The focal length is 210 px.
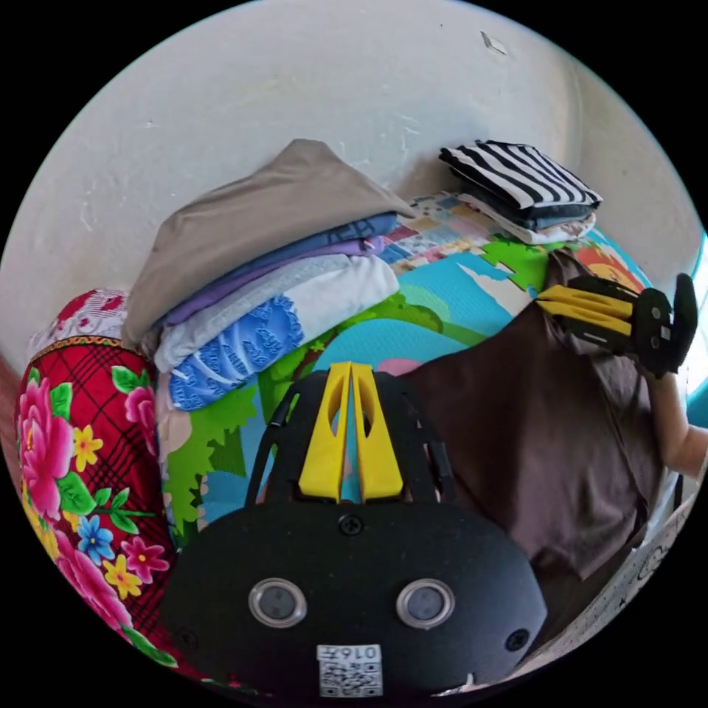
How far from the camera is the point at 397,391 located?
97 mm

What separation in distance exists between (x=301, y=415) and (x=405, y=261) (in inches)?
18.36

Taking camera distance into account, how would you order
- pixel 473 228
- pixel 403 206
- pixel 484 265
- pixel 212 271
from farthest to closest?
pixel 473 228 > pixel 484 265 > pixel 403 206 > pixel 212 271

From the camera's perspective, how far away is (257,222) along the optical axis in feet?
0.821

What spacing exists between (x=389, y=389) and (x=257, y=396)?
0.302 metres

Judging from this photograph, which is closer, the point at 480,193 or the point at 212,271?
the point at 212,271

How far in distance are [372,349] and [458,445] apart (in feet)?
0.630

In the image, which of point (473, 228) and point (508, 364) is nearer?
point (508, 364)

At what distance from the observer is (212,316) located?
0.899ft

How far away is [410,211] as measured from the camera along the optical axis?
288 millimetres

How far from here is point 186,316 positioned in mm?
294

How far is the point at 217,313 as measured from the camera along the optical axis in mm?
275

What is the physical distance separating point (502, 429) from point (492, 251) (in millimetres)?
445

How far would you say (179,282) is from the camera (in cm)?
20.7

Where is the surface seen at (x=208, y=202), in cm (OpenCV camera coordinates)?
(-32.7, -34.4, 30.1)

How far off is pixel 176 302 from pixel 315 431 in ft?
0.911

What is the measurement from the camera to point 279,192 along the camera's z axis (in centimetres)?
30.7

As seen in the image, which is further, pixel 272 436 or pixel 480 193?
pixel 480 193

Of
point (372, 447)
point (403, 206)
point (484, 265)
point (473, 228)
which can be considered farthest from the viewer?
point (473, 228)

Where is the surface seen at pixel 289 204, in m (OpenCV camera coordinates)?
(-0.112, -0.253, 0.271)

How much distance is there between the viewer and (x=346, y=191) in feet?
0.938

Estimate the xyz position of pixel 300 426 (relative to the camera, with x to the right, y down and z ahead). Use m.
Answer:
(-0.023, 0.027, 0.080)

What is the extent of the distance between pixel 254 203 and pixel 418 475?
0.453m
